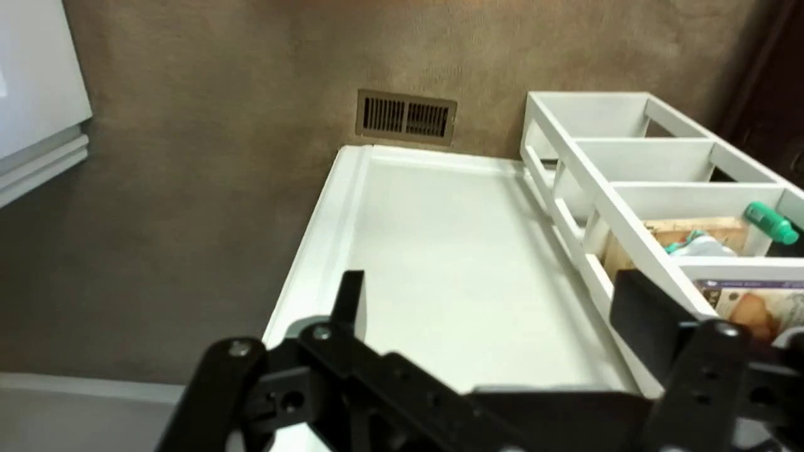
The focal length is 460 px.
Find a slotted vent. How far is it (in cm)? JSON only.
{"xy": [397, 117], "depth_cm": 134.6}
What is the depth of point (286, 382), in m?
0.111
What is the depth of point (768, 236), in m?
0.760
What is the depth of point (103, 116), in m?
1.362
